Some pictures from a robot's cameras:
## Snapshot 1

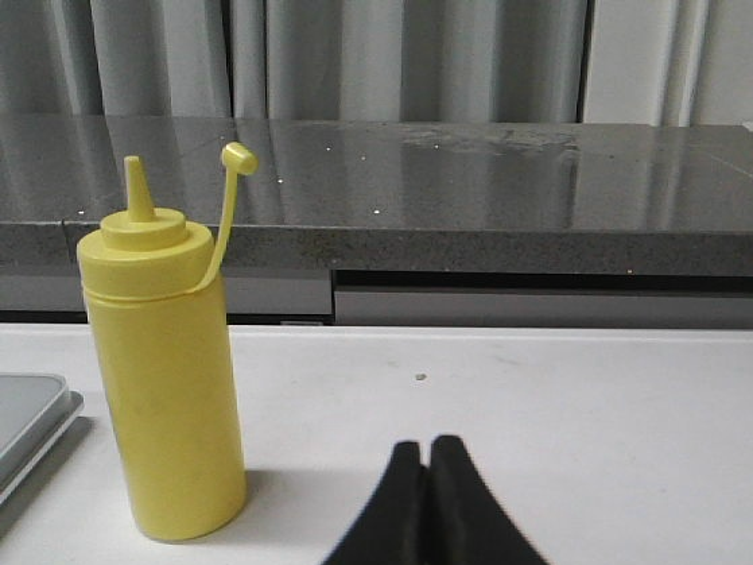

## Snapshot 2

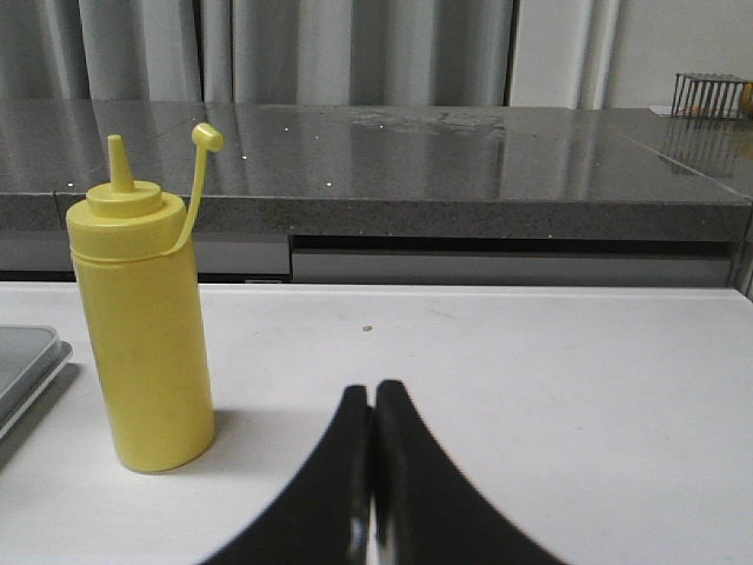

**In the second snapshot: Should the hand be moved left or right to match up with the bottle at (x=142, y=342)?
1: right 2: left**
2

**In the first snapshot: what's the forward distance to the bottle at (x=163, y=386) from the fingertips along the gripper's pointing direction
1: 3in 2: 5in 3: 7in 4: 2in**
3

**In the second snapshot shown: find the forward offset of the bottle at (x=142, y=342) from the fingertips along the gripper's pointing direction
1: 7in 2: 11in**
1

